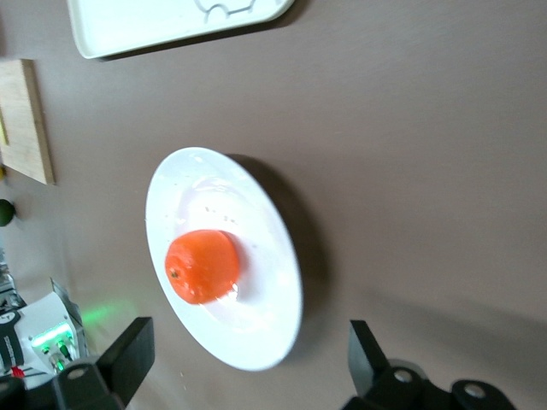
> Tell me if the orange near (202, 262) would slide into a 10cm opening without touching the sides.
yes
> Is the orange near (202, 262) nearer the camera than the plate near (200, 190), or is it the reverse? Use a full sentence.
Of the orange near (202, 262) and the plate near (200, 190), the lower depth value goes to the orange.
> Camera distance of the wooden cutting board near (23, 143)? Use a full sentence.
From the viewpoint of this photo, the wooden cutting board near (23, 143) is 72.5cm away.
